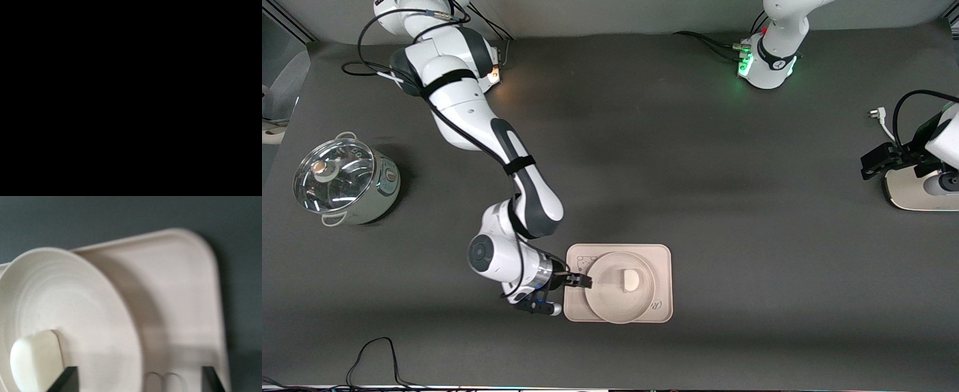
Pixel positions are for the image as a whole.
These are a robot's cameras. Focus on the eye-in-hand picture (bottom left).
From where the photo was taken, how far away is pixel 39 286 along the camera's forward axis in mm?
276

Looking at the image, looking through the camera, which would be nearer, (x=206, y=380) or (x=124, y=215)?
(x=206, y=380)

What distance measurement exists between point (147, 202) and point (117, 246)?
47 mm

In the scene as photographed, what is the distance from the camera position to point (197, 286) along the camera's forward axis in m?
0.189

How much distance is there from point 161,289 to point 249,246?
0.077m

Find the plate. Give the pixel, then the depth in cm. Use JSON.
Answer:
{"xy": [74, 310], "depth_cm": 25.6}

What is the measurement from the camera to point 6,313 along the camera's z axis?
30.8 cm

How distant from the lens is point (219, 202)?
0.582 ft

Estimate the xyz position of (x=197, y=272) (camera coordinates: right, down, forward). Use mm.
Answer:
(52, -17, 188)

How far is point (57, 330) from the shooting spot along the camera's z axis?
27.2 cm

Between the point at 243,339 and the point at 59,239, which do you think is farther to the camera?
the point at 59,239

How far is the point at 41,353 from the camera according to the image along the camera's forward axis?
256mm

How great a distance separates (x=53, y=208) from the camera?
0.847 feet

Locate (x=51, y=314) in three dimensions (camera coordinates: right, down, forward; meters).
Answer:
(-0.086, 0.022, 0.273)

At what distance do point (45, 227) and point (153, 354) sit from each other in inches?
6.93

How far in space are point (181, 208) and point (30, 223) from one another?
17.5 centimetres

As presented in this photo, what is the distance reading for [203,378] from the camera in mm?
141

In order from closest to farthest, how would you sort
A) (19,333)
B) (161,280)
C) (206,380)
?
1. (206,380)
2. (161,280)
3. (19,333)
